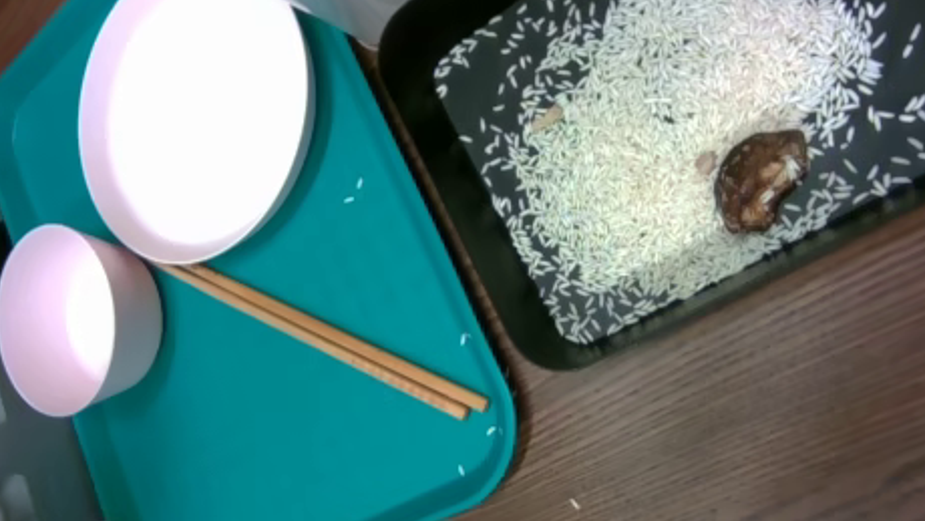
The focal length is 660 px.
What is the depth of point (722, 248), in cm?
28.0
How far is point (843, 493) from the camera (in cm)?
26.6
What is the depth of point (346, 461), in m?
0.369
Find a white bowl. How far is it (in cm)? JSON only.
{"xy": [79, 306], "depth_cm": 44.3}
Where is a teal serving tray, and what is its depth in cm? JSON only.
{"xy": [272, 463], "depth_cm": 39.2}
